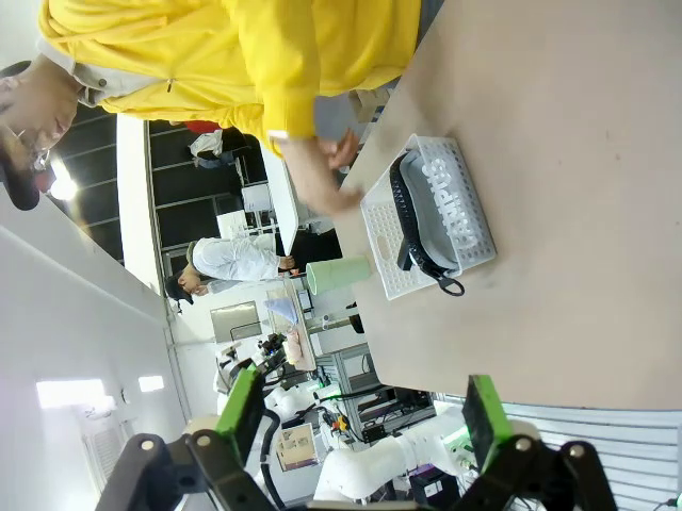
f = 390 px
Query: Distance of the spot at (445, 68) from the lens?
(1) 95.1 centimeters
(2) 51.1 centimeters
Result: 2
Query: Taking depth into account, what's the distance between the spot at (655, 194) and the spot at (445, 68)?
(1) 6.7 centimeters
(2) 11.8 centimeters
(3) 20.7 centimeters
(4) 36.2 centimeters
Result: 4
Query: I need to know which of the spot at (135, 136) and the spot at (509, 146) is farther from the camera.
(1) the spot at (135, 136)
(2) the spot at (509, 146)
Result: 1
